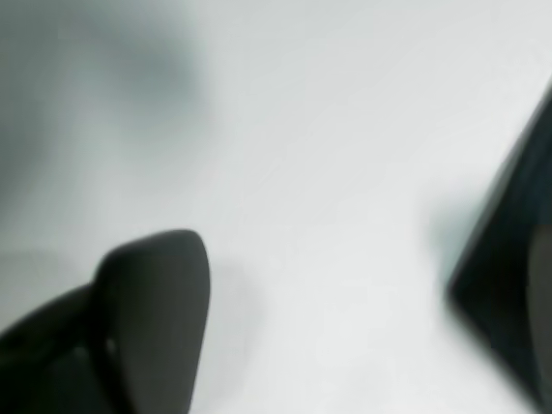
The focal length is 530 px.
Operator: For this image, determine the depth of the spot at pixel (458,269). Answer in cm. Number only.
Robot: 20.0
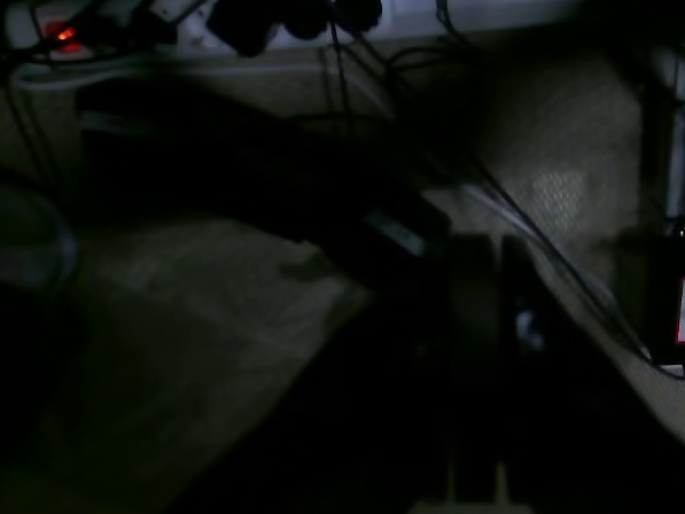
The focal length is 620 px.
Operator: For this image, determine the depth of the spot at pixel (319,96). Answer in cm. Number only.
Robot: 55.8
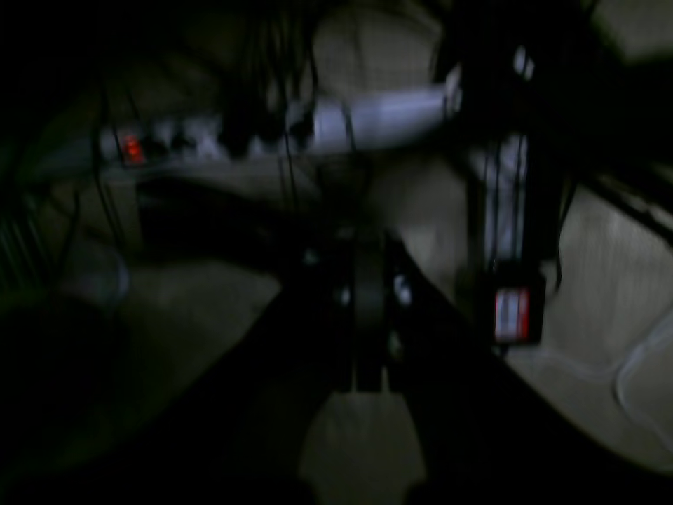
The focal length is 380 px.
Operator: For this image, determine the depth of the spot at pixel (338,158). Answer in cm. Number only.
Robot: 51.5
